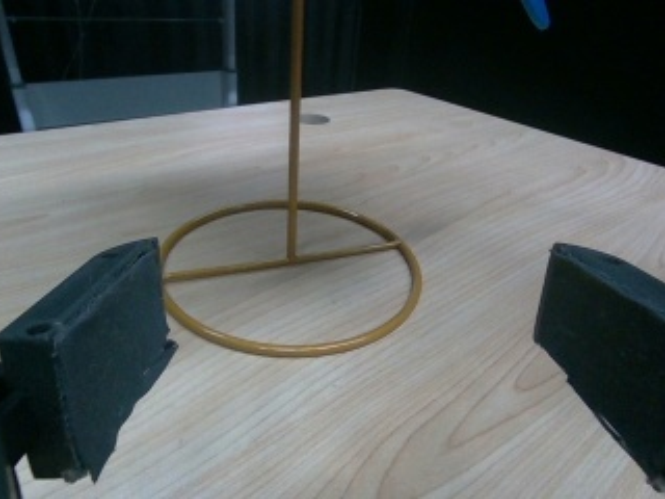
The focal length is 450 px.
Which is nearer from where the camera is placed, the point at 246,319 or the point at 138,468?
the point at 138,468

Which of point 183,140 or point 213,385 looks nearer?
point 213,385

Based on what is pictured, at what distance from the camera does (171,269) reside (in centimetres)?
26.2

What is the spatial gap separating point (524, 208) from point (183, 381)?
0.307m

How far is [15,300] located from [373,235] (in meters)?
0.216

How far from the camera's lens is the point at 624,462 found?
180mm

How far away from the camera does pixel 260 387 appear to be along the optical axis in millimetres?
194

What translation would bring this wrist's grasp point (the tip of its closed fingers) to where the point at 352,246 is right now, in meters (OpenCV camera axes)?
(0.009, -0.010, 0.189)

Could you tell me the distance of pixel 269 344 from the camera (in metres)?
0.212

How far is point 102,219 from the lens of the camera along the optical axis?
0.306 meters

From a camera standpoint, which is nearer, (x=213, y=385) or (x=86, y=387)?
(x=86, y=387)

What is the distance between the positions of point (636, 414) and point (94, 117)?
72.55 inches

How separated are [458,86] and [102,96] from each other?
1.240 m

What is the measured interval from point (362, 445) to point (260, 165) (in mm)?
296

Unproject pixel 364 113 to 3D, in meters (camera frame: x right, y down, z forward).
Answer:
(0.042, -0.181, 0.603)

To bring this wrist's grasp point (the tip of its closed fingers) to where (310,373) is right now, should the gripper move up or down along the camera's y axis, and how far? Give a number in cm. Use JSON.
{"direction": "down", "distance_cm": 4.9}

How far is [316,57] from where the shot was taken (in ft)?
8.247

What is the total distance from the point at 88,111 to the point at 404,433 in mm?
1746

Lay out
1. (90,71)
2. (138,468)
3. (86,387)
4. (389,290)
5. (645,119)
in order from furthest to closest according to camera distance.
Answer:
(90,71), (645,119), (389,290), (138,468), (86,387)

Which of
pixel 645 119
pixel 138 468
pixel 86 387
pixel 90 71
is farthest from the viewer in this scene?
pixel 90 71

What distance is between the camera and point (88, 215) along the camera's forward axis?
12.18 inches

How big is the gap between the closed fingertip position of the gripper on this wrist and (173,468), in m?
0.104

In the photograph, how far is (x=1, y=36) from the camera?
1.290m

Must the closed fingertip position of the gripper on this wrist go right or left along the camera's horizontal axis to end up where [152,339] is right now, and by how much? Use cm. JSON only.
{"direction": "left", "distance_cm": 4.0}

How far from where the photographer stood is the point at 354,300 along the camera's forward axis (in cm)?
25.3

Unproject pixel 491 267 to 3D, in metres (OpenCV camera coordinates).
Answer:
(0.103, 0.012, 0.298)

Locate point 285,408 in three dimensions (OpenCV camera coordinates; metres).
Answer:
(-0.020, 0.066, 0.186)
